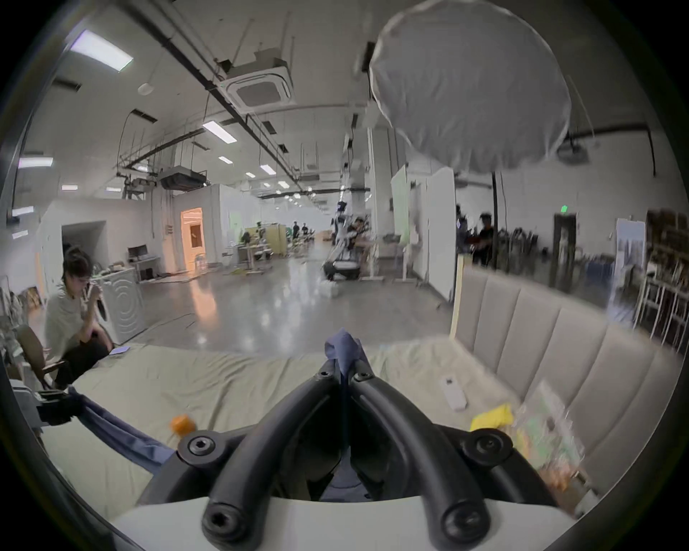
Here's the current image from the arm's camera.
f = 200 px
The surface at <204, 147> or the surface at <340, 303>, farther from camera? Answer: The surface at <204, 147>
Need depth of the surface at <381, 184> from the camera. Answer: 5.17 m
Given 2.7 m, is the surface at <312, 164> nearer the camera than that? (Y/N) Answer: N
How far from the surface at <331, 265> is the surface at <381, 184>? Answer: 2.96 m
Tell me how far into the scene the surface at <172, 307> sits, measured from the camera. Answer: 2.66 m
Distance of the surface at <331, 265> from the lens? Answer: 3.80 m
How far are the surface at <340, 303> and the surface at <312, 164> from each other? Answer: 5.65 m
